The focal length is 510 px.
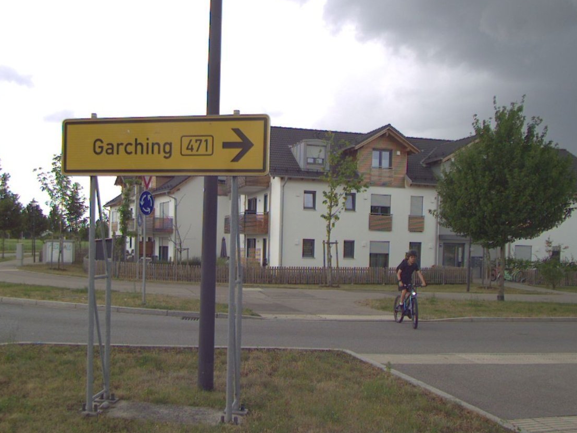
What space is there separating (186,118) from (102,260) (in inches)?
1027

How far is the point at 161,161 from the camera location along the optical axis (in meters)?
4.02

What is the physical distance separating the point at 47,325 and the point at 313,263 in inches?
973

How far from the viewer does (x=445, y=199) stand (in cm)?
2006

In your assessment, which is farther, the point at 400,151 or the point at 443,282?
the point at 400,151

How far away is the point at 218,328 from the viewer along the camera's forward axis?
8947 mm

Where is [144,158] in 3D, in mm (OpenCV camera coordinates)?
(-1162, -448, 4053)

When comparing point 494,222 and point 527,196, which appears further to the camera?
point 494,222

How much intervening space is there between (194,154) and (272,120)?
66 cm

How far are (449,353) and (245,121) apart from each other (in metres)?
5.28

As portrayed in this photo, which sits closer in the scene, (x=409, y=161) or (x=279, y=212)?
(x=279, y=212)

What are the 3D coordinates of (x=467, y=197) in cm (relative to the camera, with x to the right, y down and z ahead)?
(618, -60, 1891)

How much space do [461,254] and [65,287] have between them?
27264 mm

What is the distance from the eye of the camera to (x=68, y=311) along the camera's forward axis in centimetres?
1022

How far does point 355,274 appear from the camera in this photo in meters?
29.0

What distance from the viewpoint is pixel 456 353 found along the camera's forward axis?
7.69 m

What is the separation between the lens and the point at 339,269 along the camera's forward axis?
28637 millimetres

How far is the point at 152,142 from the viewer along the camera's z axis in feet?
13.3

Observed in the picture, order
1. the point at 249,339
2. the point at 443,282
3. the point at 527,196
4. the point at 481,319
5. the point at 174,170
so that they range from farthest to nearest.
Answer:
the point at 443,282 → the point at 527,196 → the point at 481,319 → the point at 249,339 → the point at 174,170

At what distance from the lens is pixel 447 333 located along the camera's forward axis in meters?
10.1

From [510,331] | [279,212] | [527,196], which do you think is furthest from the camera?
[279,212]

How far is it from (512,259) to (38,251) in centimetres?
3340

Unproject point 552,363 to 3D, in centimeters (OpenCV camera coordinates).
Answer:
(354, 194, 734)
